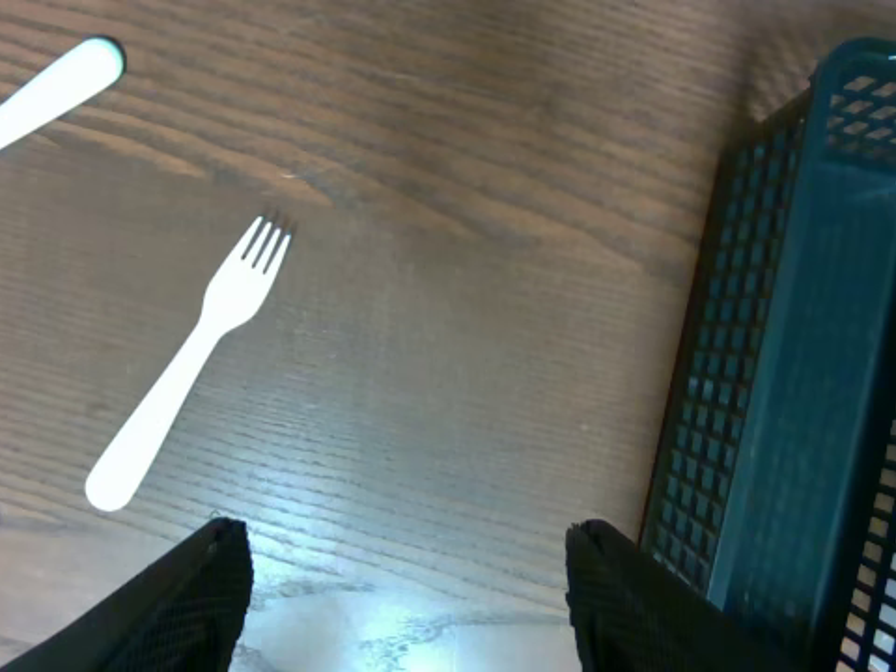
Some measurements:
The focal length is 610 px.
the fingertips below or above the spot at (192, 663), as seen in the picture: Above.
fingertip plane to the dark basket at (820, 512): 17cm.
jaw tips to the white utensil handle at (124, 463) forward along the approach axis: 17cm.
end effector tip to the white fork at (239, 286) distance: 22cm.
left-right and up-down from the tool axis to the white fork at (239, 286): 8cm left / 4cm down.
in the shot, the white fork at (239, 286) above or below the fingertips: Above.
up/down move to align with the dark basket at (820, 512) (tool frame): 15cm down.
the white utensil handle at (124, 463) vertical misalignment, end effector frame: 11cm down.
